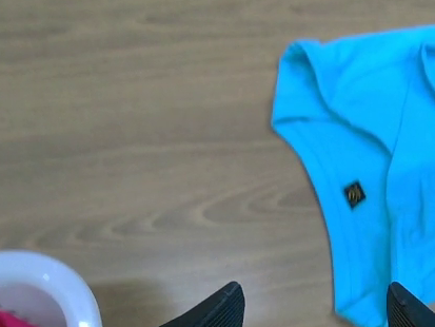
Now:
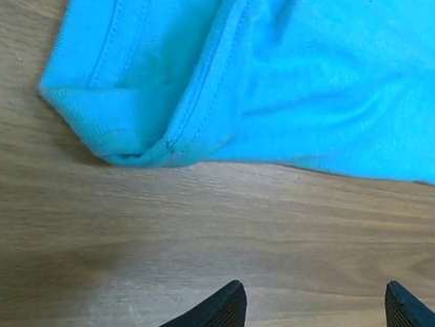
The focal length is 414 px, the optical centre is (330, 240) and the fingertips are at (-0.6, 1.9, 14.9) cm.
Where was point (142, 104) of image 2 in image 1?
[375, 298]
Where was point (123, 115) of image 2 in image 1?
[370, 308]
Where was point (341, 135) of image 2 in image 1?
out of view
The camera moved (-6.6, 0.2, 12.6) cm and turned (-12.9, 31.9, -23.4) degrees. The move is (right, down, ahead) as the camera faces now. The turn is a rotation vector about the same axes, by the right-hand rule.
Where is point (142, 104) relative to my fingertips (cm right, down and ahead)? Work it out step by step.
Same point in image 1: (375, 298)
Lens distortion: small
Without the rotation = (375, 298) rotated by (12.9, -31.9, 23.4) degrees = (127, 169)
Parallax in y = 169 − 104 = 65 px
Pixels from centre = 169 − 240 = -71 px
Depth = (focal length × move down − pixels from centre × move ahead) ÷ parallax = (414 × 0.2 − (-71) × 12.6) ÷ 65 = (82.8 − (-894.6)) ÷ 65 = 977.4 ÷ 65 = 15.0 cm
Right of the camera = (x − centre x) × depth ÷ focal length = (142 − 330) × 15.0 ÷ 414 = -6.8 cm
Down from the camera = (y − centre y) × depth ÷ focal length = (104 − 240) × 15.0 ÷ 414 = -4.9 cm
From the fingertips = (right, down, depth) − fingertips = (-6.8, -4.9, 15.0) − (-0.6, 1.9, 14.9) = (-6.2, -6.8, 0.1) cm
Between the fingers? no
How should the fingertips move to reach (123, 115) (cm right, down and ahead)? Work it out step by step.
Same point in image 1: (370, 308)
Lens distortion: small
Without the rotation = (370, 308) rotated by (12.9, -31.9, 23.4) degrees = (117, 177)
Parallax in y = 177 − 115 = 62 px
Pixels from centre = 177 − 240 = -63 px
Depth = (focal length × move down − pixels from centre × move ahead) ÷ parallax = (414 × 0.2 − (-63) × 12.6) ÷ 62 = (82.8 − (-793.8)) ÷ 62 = 876.6 ÷ 62 = 14.1 cm
Right of the camera = (x − centre x) × depth ÷ focal length = (123 − 330) × 14.1 ÷ 414 = -7.0 cm
Down from the camera = (y − centre y) × depth ÷ focal length = (115 − 240) × 14.1 ÷ 414 = -4.3 cm
From the fingertips = (right, down, depth) − fingertips = (-7.0, -4.3, 14.1) − (-0.6, 1.9, 14.9) = (-6.4, -6.2, -0.8) cm
Between the fingers? no
